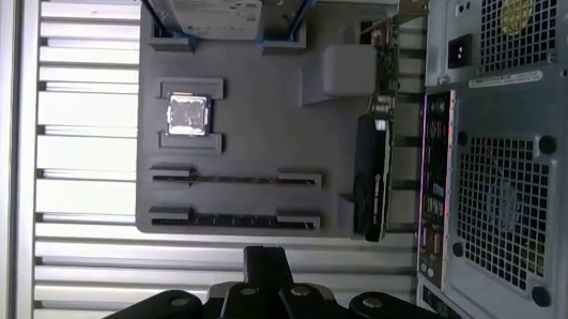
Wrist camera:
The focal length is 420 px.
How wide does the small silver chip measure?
About 3.5 cm, judging by the image.

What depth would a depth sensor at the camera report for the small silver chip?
35.9 cm, roughly.

